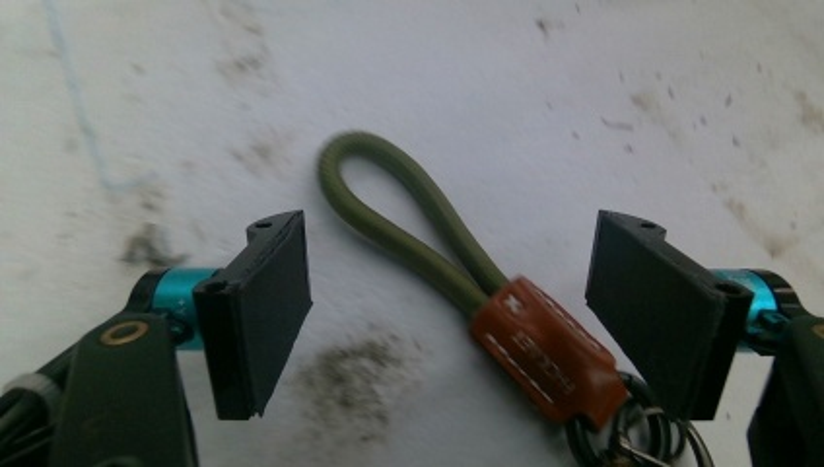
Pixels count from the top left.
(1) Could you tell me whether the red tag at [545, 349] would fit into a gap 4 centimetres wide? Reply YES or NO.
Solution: YES.
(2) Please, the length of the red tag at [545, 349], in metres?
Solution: I'd guess 0.038 metres.
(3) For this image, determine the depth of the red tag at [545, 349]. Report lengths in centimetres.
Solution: The red tag at [545, 349] sits about 10.2 centimetres away.
